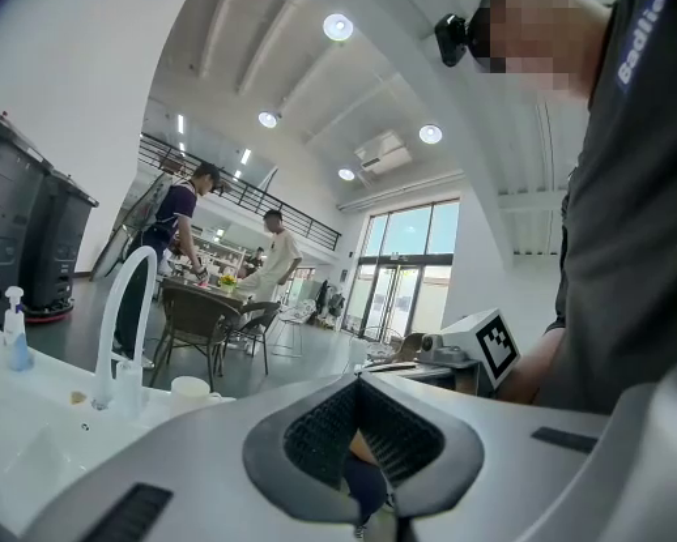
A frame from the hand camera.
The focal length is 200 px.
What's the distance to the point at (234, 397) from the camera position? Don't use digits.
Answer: One hundred twenty-two centimetres.
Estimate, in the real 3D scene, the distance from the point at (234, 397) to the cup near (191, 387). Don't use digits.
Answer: One hundred nineteen centimetres.
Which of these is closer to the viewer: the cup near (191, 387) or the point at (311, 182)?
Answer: The cup near (191, 387).
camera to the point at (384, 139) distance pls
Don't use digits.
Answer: Four hundred forty-five centimetres.
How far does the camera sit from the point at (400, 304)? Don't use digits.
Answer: Five hundred fifteen centimetres.
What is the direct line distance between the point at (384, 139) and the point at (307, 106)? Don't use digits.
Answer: Two hundred forty-seven centimetres.
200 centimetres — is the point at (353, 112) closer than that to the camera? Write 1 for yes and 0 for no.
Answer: 0
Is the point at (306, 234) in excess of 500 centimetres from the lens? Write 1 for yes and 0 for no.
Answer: 1
